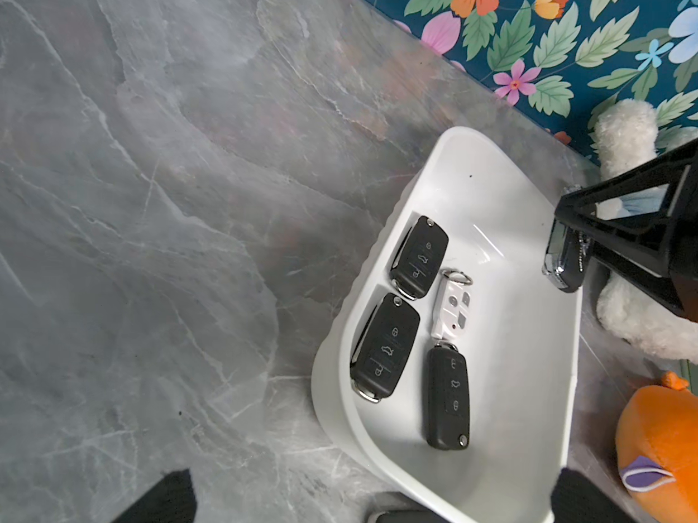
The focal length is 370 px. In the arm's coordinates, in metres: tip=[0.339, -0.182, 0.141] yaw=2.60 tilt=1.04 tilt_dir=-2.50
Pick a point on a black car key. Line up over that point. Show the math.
Black car key: at (445, 366)
Spot straight below the gripper: (245, 482)
Offset right in the picture ≈ 0.122 m
Offset up in the picture ≈ 0.067 m
Picture right, in the arm's axes = (cos(yaw), sin(yaw)) = (cos(2.60), sin(2.60)) = (-0.857, 0.516)
Picture up, in the arm's axes = (-sin(yaw), cos(yaw)) = (-0.516, -0.857)
Move = offset right × picture right + offset up × picture up = 0.122 × (-0.857, 0.516) + 0.067 × (-0.516, -0.857) = (-0.139, 0.006) m
Goal = tip + move = (0.339, -0.182) + (-0.139, 0.006) = (0.200, -0.176) m
Distance to move = √((-0.139)² + 0.006²) = 0.139 m
Lined up already (within 0.02 m)? 0.139 ≥ 0.02, so no
